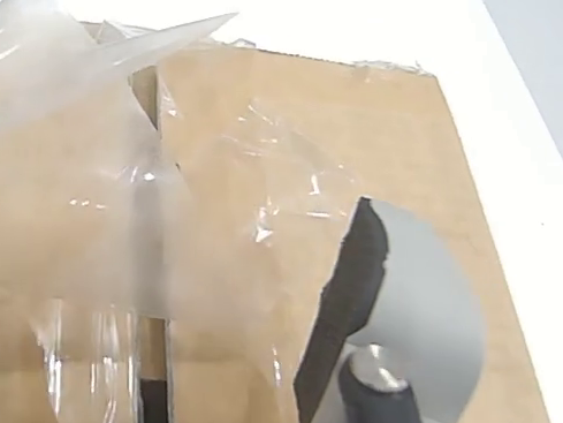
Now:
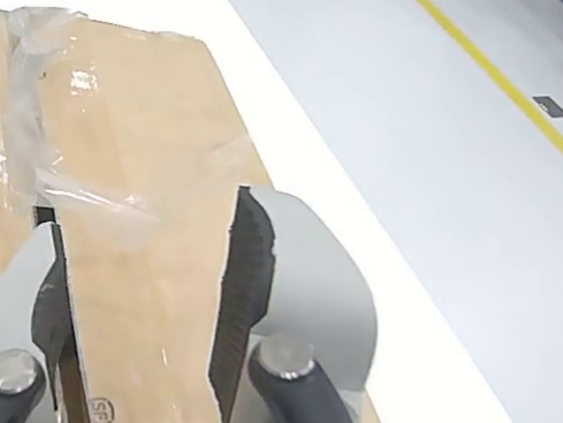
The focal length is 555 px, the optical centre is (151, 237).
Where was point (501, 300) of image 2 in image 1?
out of view
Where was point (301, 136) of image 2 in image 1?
[540, 176]
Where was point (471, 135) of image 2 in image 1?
out of view
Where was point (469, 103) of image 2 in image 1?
out of view
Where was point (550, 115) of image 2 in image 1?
out of view
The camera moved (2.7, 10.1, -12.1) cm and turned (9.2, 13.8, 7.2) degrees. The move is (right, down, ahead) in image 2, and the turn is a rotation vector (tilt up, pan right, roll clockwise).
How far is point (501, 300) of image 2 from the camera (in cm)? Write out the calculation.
Same point in image 1: out of view, so can't triangulate
Estimated depth ≈ 147.8 cm
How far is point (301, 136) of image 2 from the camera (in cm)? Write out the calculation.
Same point in image 1: (540, 176)
Lens distortion: too large to triangulate
Estimated depth ≈ 58.3 cm
